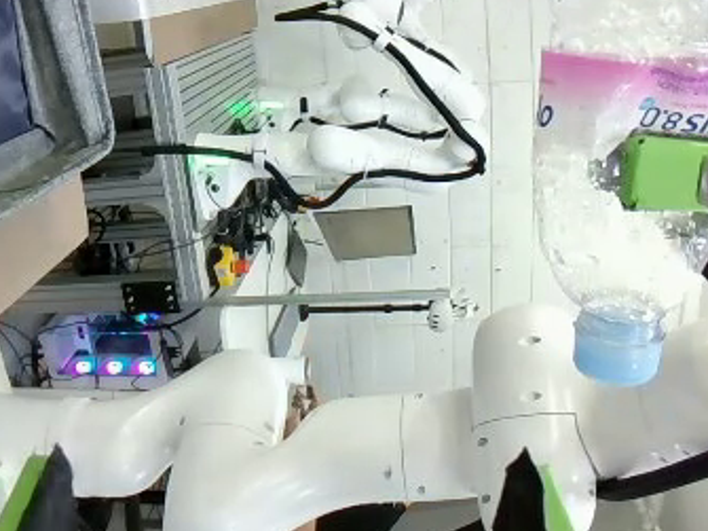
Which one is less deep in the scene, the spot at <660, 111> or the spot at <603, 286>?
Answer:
The spot at <660, 111> is nearer.
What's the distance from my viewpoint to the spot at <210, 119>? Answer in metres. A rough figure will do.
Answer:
The depth is 2.08 metres.
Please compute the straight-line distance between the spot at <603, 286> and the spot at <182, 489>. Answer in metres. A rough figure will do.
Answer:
About 0.57 metres, straight-line.
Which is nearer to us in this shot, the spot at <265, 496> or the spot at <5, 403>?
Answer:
The spot at <265, 496>, it seems.
